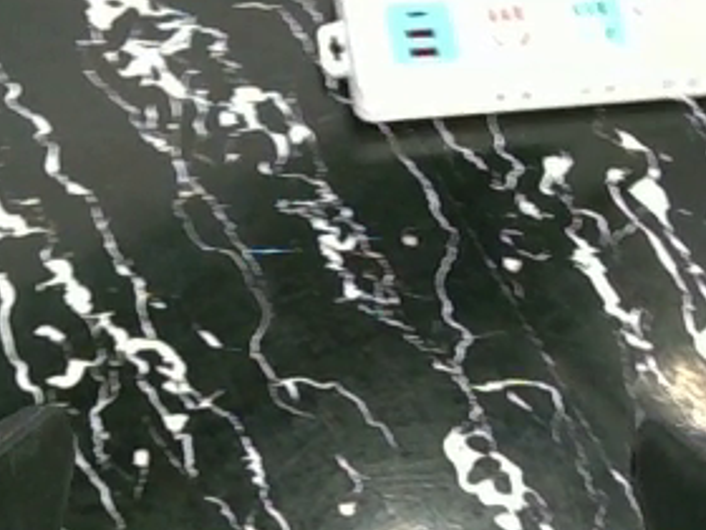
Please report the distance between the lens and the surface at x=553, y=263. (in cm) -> 46.2
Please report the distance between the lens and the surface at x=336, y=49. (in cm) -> 48.4
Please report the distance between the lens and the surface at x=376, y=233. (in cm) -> 45.9
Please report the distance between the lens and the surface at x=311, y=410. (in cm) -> 43.0
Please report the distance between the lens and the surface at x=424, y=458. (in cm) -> 42.7
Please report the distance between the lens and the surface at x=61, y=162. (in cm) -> 45.6
